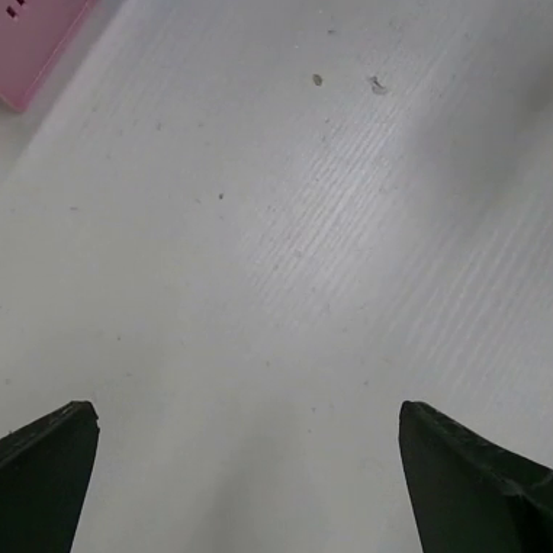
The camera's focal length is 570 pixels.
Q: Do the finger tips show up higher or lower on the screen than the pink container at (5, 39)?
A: Lower
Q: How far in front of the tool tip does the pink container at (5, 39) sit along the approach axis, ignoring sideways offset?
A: 19.4 centimetres
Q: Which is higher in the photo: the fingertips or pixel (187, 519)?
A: The fingertips
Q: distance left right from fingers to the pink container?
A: Left by 11.4 centimetres
